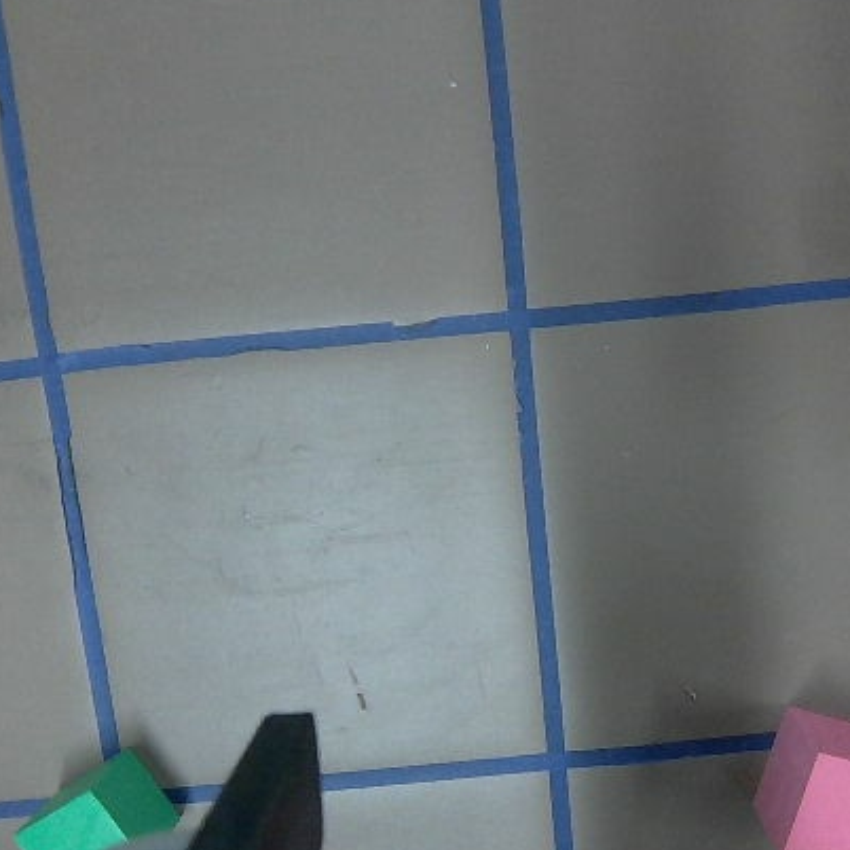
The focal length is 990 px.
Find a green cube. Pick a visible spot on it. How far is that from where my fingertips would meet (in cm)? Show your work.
Where the fingertips would meet: at (614, 729), depth ≈ 15.9 cm
Green cube: at (115, 804), depth ≈ 49.9 cm
Ahead = object depth - fingertip depth = 49.9 - 15.9 = 34.0 cm
Right of the fingertips ≈ -22.8 cm
Down from the fingertips ≈ 12.1 cm
Total distance = sqrt(ahead^2 + right^2 + down^2) = sqrt(34.0^2 + (-22.8)^2 + 12.1^2) = 42.7 cm
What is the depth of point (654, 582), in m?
0.525
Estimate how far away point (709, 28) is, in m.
0.482
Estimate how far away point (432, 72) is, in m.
0.483
